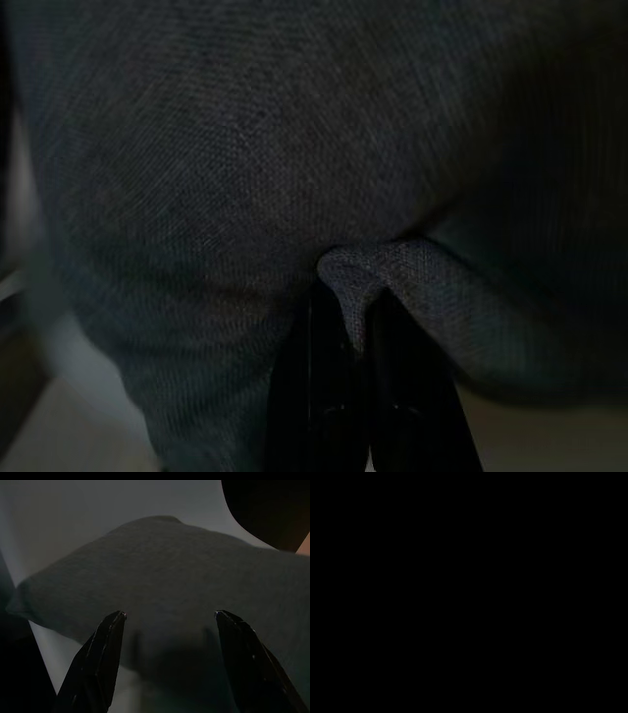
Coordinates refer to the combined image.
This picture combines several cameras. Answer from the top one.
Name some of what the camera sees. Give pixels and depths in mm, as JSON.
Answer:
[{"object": "cloth", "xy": [368, 271], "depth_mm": 79}]

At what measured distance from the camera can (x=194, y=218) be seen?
72 millimetres

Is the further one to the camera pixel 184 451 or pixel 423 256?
pixel 184 451

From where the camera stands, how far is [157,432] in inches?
4.03

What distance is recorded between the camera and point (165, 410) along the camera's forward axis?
3.89 inches

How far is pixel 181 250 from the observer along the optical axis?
78 mm

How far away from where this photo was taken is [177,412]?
98mm

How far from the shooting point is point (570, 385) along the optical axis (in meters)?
0.080

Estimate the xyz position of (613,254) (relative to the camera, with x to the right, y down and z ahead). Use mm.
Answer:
(52, 4, 68)

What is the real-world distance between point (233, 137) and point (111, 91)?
0.021 m

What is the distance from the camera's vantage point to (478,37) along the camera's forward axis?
0.053 m

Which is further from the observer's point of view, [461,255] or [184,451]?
[184,451]

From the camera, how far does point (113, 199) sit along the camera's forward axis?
7.2 cm

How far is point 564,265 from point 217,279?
6.9 centimetres

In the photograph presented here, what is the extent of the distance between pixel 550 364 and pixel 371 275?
0.133 ft

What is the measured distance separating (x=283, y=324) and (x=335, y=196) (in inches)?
1.49

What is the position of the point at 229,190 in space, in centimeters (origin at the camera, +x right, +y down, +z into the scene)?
(-1.4, -0.7, 6.8)
